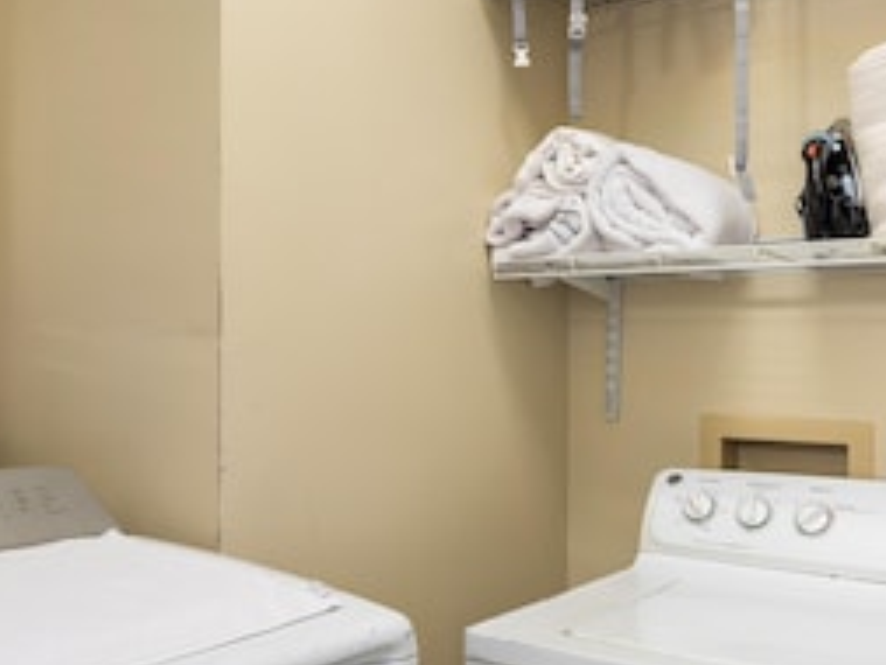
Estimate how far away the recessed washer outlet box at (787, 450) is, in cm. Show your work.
Edges: (698, 441), (876, 450)
Actual span ≈ 32.9 cm
Span in the image = √((876 − 698)² + (450 − 441)²) = 178 px
Focal length ≈ 1010 px
Distance = focal length × actual span ÷ span in the image = 1010 × 32.9 ÷ 178 = 186.7 cm
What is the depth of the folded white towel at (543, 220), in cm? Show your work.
Edges: (486, 223), (589, 223)
Actual span ≈ 18.2 cm
Span in the image = 589 − 486 = 103 px
Distance = focal length × actual span ÷ span in the image = 1010 × 18.2 ÷ 103 = 178.5 cm
